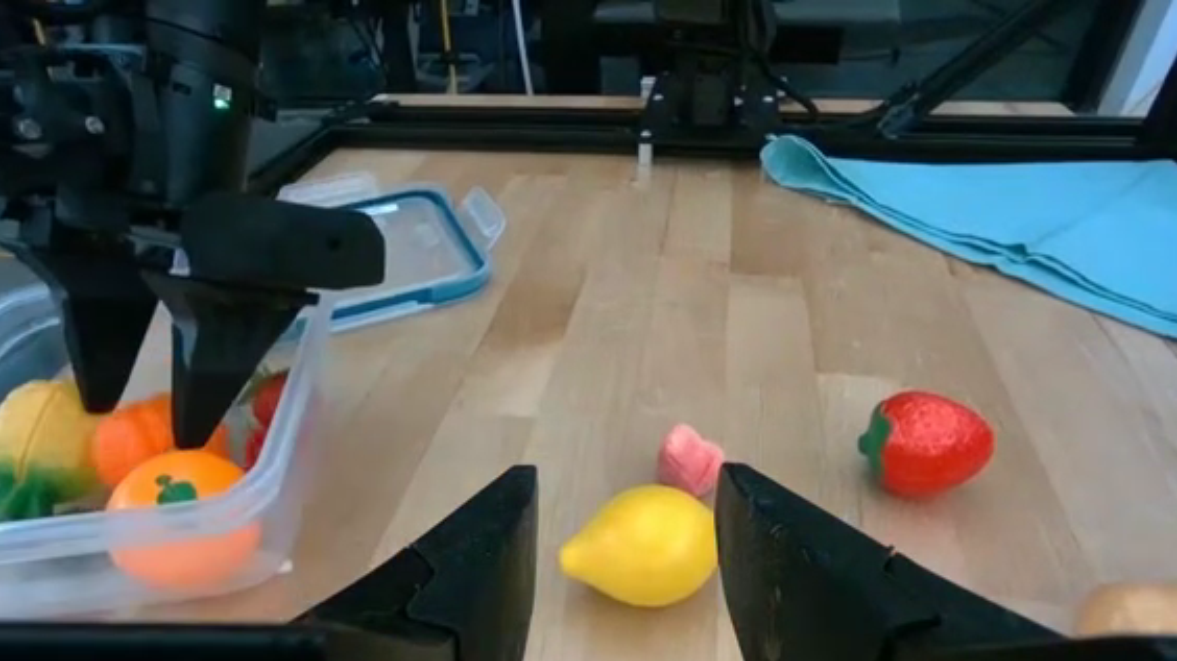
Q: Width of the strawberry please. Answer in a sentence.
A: To fit around the strawberry, the fingers should spread 4.6 centimetres.
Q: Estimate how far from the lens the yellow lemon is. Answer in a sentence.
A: The camera depth at the yellow lemon is 23.4 centimetres.
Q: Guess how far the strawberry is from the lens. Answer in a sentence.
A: Seen from the camera, the strawberry lies at a depth of 26.8 centimetres.
